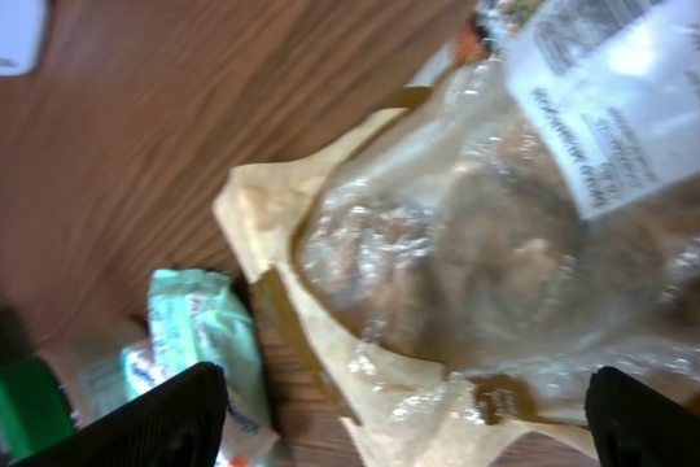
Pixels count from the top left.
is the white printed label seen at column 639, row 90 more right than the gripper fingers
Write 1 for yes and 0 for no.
1

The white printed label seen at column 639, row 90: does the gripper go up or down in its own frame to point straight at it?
Move up.

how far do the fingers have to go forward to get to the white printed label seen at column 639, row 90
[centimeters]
Estimated 3.4cm.

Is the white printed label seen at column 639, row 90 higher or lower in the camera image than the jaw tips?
In the camera image, the white printed label seen at column 639, row 90 appears higher than the jaw tips.

